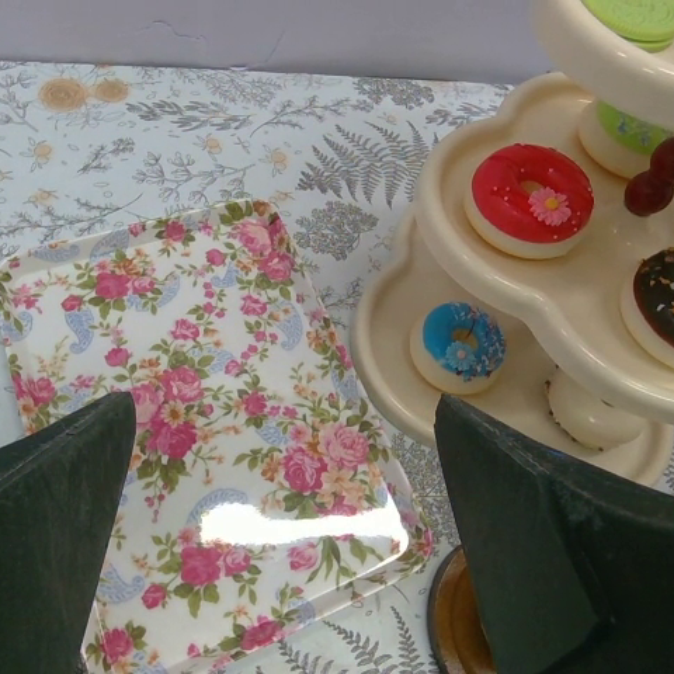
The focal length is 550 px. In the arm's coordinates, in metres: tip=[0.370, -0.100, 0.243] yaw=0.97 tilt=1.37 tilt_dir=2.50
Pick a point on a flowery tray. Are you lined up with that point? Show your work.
Flowery tray: at (268, 511)
Spot straight below the gripper: (231, 536)
Error right in the picture ≈ 0.023 m
Error up in the picture ≈ 0.016 m
Picture right, in the arm's axes = (cos(yaw), sin(yaw)) = (cos(0.97), sin(0.97)) = (0.565, 0.825)
Picture up, in the arm's axes = (-sin(yaw), cos(yaw)) = (-0.825, 0.565)
Move = error right * picture right + error up * picture up = 0.023 * (0.565, 0.825) + 0.016 * (-0.825, 0.565) = (0.000, 0.028) m
New position = tip + move = (0.370, -0.100) + (0.000, 0.028) = (0.370, -0.072) m
Distance to move = sqrt(0.000^2 + 0.028^2) = 0.028 m
Lined up (within 0.02 m)? 0.028 >= 0.02, so no
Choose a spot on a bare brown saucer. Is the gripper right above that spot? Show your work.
Bare brown saucer: at (459, 645)
Spot straight below the gripper: (231, 536)
Error right in the picture ≈ 0.138 m
Error up in the picture ≈ -0.060 m
Picture right, in the arm's axes = (cos(yaw), sin(yaw)) = (cos(0.97), sin(0.97)) = (0.565, 0.825)
Picture up, in the arm's axes = (-sin(yaw), cos(yaw)) = (-0.825, 0.565)
Move = error right * picture right + error up * picture up = 0.138 * (0.565, 0.825) + (-0.060) * (-0.825, 0.565) = (0.127, 0.080) m
New position = tip + move = (0.370, -0.100) + (0.127, 0.080) = (0.497, -0.020) m
Distance to move = sqrt(0.127^2 + 0.080^2) = 0.150 m
Lined up (within 0.02 m)? 0.150 >= 0.02, so no
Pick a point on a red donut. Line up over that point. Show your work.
Red donut: at (549, 214)
Spot straight below the gripper: (231, 536)
Error right in the picture ≈ 0.142 m
Error up in the picture ≈ 0.132 m
Picture right, in the arm's axes = (cos(yaw), sin(yaw)) = (cos(0.97), sin(0.97)) = (0.565, 0.825)
Picture up, in the arm's axes = (-sin(yaw), cos(yaw)) = (-0.825, 0.565)
Move = error right * picture right + error up * picture up = 0.142 * (0.565, 0.825) + 0.132 * (-0.825, 0.565) = (-0.029, 0.192) m
New position = tip + move = (0.370, -0.100) + (-0.029, 0.192) = (0.341, 0.092) m
Distance to move = sqrt((-0.029)^2 + 0.192^2) = 0.194 m
Already lined up (within 0.02 m)? 0.194 >= 0.02, so no
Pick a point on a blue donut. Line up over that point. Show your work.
Blue donut: at (468, 361)
Spot straight below the gripper: (231, 536)
Error right in the picture ≈ 0.153 m
Error up in the picture ≈ 0.112 m
Picture right, in the arm's axes = (cos(yaw), sin(yaw)) = (cos(0.97), sin(0.97)) = (0.565, 0.825)
Picture up, in the arm's axes = (-sin(yaw), cos(yaw)) = (-0.825, 0.565)
Move = error right * picture right + error up * picture up = 0.153 * (0.565, 0.825) + 0.112 * (-0.825, 0.565) = (-0.006, 0.190) m
New position = tip + move = (0.370, -0.100) + (-0.006, 0.190) = (0.364, 0.090) m
Distance to move = sqrt((-0.006)^2 + 0.190^2) = 0.190 m
Already lined up (within 0.02 m)? 0.190 >= 0.02, so no
